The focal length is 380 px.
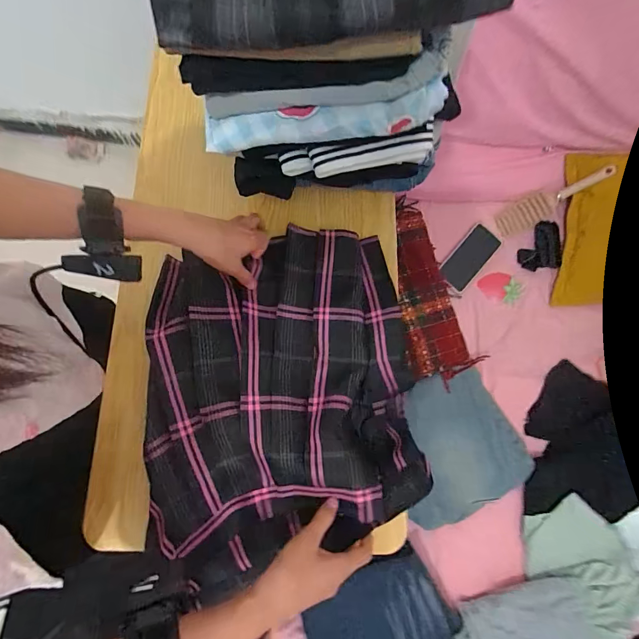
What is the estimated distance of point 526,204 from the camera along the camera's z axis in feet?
2.807

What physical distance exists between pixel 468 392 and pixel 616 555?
381mm

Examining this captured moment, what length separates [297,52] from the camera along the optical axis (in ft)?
1.093

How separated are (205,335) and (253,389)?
0.093 m

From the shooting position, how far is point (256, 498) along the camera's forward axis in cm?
43.5

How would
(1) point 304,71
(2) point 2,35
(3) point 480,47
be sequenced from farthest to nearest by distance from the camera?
(2) point 2,35 → (3) point 480,47 → (1) point 304,71

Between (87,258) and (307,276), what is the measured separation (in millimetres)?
261

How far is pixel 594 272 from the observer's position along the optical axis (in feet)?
2.700

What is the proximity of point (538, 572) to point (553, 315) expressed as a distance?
1.698ft

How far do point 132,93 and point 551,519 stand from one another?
1.658m

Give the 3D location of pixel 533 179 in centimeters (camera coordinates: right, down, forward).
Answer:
(47.1, -30.9, 82.9)

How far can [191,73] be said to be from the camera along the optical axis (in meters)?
0.361

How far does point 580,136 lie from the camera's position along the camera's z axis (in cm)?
76.5

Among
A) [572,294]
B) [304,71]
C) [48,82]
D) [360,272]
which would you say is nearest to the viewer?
[304,71]

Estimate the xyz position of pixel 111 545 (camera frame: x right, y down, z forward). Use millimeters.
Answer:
(-251, 273, 455)

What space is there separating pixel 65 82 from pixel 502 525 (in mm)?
1735

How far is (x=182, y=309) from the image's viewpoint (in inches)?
19.12

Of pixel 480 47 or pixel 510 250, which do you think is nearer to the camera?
pixel 480 47

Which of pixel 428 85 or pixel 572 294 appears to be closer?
pixel 428 85

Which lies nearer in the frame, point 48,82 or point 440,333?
point 440,333

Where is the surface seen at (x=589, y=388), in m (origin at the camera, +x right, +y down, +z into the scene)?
(0.562, 0.143, 0.786)

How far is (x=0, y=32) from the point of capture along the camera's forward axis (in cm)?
108.7

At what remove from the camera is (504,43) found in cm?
65.0
